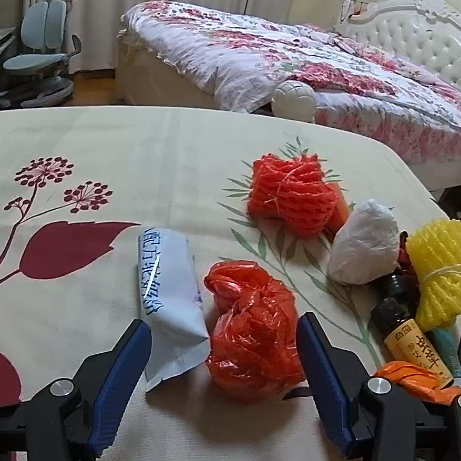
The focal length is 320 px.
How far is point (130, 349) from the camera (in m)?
0.094
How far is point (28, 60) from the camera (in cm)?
164.3
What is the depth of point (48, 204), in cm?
22.7
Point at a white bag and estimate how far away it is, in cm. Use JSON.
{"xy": [365, 247], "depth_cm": 18.2}
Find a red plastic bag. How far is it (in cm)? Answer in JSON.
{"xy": [254, 361], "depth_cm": 12.5}
